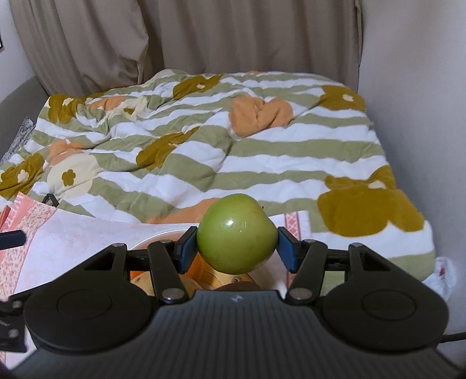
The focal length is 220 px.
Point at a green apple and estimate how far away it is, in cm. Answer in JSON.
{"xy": [236, 236], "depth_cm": 11.1}
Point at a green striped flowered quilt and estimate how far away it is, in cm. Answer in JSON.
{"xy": [153, 152], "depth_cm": 64.4}
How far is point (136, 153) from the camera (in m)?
0.660
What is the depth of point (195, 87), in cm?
95.6
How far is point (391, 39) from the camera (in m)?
0.528
